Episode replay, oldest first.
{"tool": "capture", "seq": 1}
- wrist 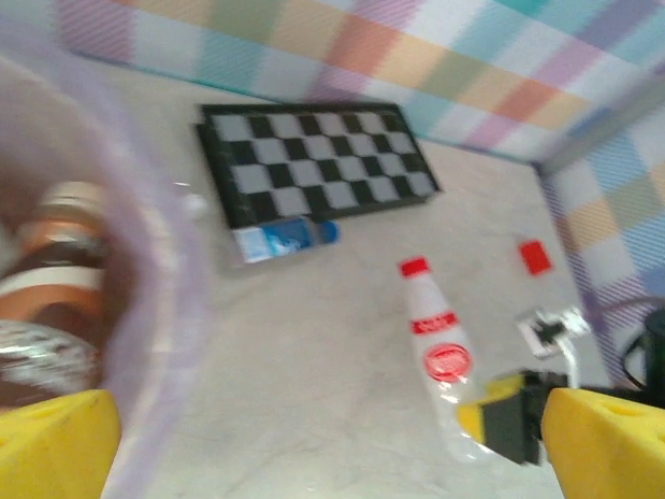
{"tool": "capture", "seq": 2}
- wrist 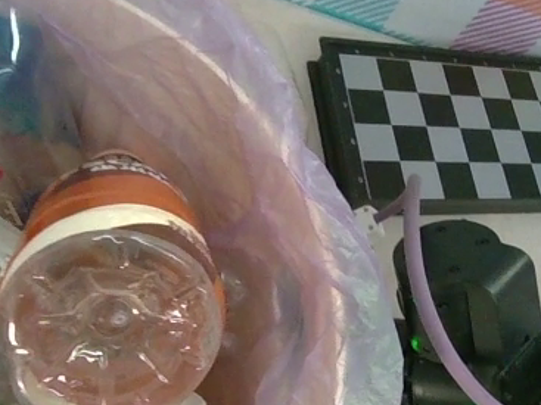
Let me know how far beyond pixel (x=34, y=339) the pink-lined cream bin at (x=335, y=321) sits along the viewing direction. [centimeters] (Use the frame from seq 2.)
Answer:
Around 3.0 centimeters.
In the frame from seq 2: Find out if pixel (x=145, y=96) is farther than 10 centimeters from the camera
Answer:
Yes.
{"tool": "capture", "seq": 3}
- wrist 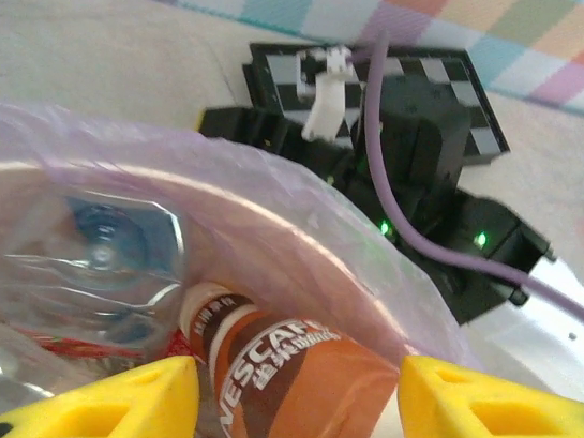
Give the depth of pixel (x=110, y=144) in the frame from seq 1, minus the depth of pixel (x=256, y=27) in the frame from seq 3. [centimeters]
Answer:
-40.4 centimeters.
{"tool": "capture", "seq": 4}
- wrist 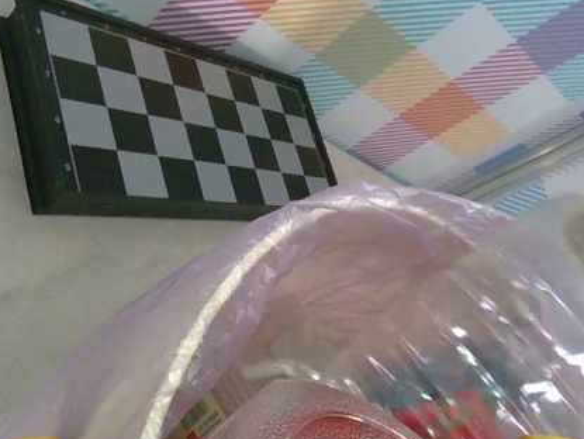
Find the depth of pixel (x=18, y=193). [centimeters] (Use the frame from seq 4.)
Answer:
Around 41.0 centimeters.
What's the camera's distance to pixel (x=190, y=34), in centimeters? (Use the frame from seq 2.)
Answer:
Around 20.8 centimeters.
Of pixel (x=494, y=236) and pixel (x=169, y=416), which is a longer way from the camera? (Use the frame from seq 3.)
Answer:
Pixel (x=494, y=236).
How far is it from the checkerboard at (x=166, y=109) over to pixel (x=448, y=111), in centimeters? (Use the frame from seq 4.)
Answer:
Around 44.5 centimeters.
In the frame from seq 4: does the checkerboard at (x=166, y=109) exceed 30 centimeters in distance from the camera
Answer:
Yes.
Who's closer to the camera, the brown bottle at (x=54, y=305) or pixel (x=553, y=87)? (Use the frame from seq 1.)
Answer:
The brown bottle at (x=54, y=305).
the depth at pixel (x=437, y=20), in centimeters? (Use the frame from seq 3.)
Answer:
Around 59.9 centimeters.
